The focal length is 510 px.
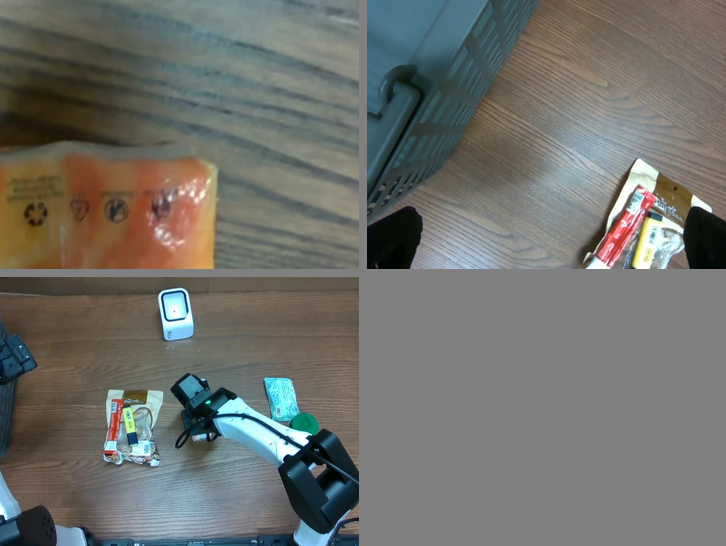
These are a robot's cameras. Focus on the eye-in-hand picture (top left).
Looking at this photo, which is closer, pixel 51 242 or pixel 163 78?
pixel 51 242

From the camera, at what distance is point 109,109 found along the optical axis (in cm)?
12.1

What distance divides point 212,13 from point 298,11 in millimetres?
20

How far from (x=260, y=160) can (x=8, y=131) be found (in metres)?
0.061

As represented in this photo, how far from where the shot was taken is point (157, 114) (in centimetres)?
12.3

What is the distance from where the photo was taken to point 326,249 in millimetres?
134

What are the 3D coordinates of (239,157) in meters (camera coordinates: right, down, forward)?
(0.014, 0.006, 0.127)

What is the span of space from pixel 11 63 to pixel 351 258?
97mm

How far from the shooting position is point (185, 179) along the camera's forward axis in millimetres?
102

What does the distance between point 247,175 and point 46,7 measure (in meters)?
0.062

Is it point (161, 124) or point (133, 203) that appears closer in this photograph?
point (133, 203)

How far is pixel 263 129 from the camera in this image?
0.127 metres

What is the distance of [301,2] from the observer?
0.411 feet

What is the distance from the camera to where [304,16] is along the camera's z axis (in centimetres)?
12.6

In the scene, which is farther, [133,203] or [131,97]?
[131,97]

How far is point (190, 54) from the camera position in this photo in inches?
4.82

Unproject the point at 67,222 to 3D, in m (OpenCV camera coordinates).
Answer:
(-0.022, 0.017, 0.096)

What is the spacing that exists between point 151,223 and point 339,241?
5.8cm

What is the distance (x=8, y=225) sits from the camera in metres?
0.095

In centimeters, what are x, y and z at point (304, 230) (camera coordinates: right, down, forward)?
(3.1, 2.4, 13.2)
